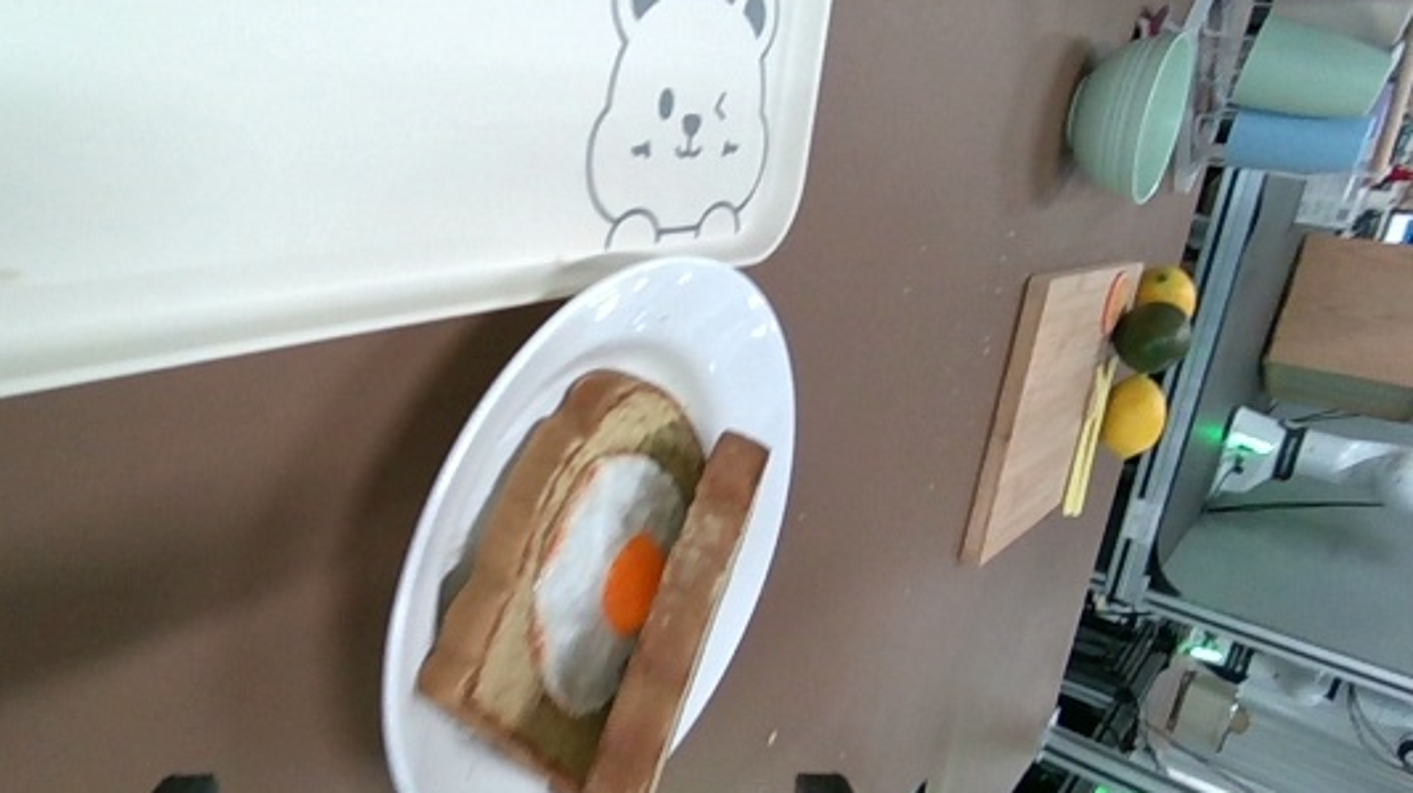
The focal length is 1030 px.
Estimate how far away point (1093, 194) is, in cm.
83.7
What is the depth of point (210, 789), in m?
0.149
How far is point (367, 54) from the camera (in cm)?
25.6
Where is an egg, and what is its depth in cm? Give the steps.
Location: (605, 584)
Edges: (550, 697), (649, 457)
Size in the image = √((649 − 550)² + (697 − 457)²) = 260 px
Real size ≈ 8.9 cm
Depth = focal length × real size / size in the image = 1030 × 8.9 / 260 = 35.3 cm
